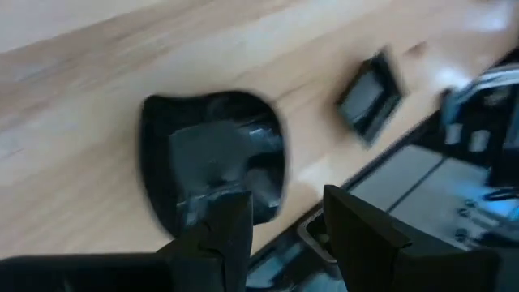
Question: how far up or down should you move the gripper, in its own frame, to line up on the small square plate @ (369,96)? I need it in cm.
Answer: It's 2.2 cm up.

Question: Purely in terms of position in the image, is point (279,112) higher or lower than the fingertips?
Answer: Point (279,112) is higher in the image.

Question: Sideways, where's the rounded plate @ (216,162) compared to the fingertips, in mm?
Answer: That's 33 mm left.

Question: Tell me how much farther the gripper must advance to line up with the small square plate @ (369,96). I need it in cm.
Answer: Looks like 11.6 cm.

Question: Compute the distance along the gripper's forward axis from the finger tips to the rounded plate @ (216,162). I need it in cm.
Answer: Still 2.7 cm.

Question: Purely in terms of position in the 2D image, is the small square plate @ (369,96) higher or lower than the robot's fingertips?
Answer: The small square plate @ (369,96) is higher in the 2D image.

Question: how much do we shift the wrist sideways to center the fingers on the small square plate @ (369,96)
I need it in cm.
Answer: It comes to 7.6 cm right.

